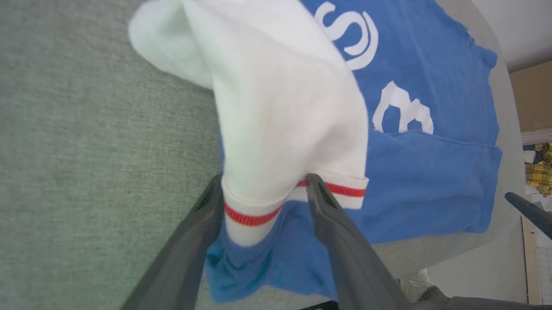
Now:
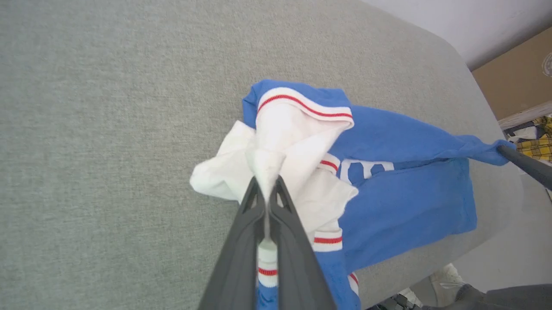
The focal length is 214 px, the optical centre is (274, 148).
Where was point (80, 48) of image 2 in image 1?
out of view
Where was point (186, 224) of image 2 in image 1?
[114, 105]
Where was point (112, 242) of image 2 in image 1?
out of view
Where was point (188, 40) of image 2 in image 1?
out of view
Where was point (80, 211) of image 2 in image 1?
out of view
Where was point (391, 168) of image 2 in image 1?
[430, 131]
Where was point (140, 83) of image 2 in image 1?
out of view
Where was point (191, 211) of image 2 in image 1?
[130, 85]
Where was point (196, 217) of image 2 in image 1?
[138, 98]
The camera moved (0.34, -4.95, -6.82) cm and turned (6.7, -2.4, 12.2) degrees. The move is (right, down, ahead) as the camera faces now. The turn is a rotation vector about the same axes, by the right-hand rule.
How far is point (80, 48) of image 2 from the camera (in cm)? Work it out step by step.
Match in image 1: out of view, so can't triangulate
Depth ≈ 15.9 cm
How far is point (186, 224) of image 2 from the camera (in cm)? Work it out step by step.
Match in image 1: (114, 105)
Lens distortion: small
Corrected for the turn = (114, 105) rotated by (-6.7, 2.4, -12.2) degrees = (126, 164)
Shift in x = 126 − 186 = -60 px
Pixels from centre = 126 − 274 = -148 px
Depth = (focal length × move right − pixels from centre × move ahead) ÷ shift = (214 × 0.34 − (-148) × (-6.82)) ÷ (-60) = (72.76 − 1009.36) ÷ (-60) = -936.6 ÷ (-60) = 15.6 cm
